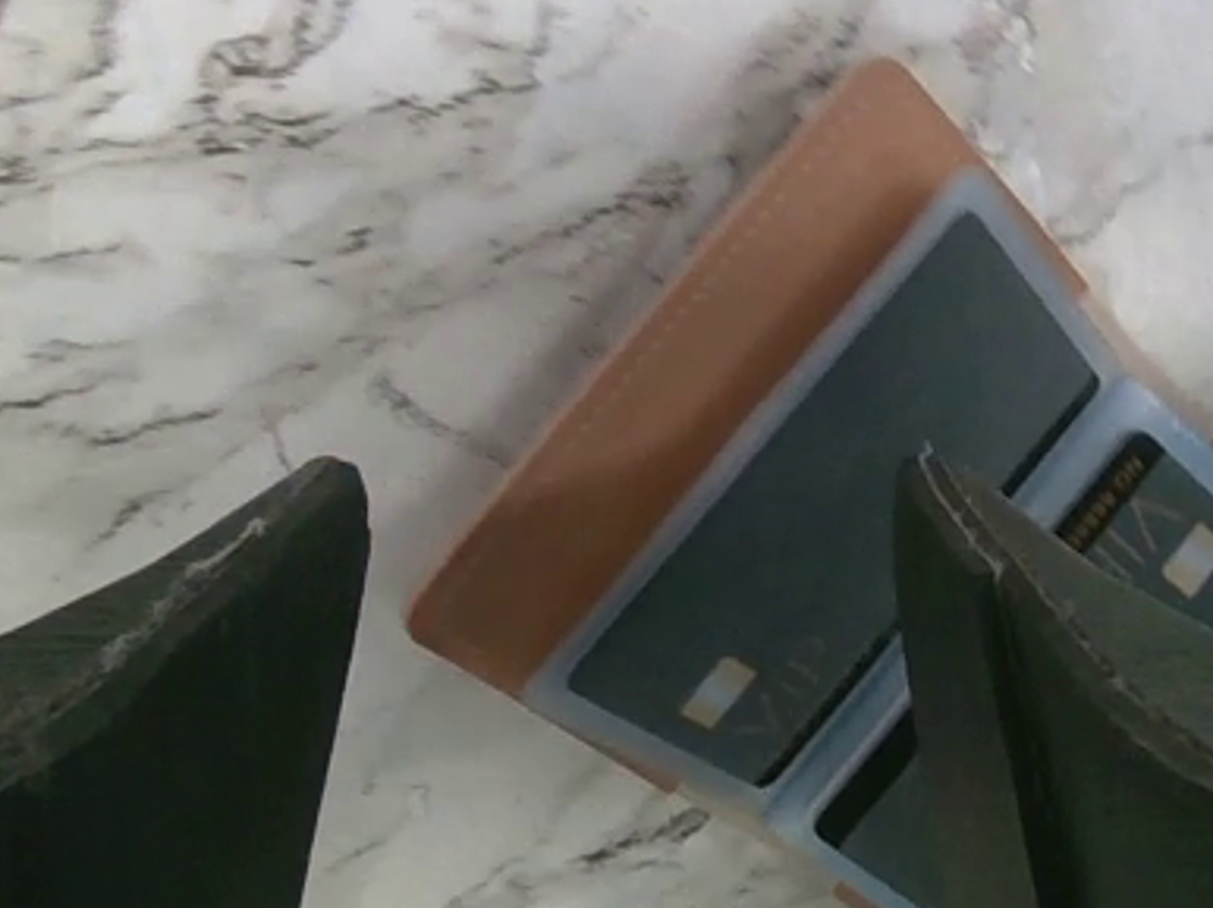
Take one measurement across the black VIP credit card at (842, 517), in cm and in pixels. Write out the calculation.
True span ~ 8.5 cm
Opposite edges: (661, 737), (1032, 289)
Apparent span = sqrt((1032 - 661)**2 + (737 - 289)**2) = 582 px
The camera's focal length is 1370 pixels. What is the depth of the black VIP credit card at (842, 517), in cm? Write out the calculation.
Distance from the camera = focal length * true span / apparent span = 1370 * 8.5 / 582 = 20.0 cm
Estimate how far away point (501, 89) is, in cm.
19.5
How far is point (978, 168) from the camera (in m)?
0.19
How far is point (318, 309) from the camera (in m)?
0.19
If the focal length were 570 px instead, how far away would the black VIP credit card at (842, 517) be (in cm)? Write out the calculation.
Distance from the camera = focal length * true span / apparent span = 570 * 8.5 / 582 = 8.3 cm
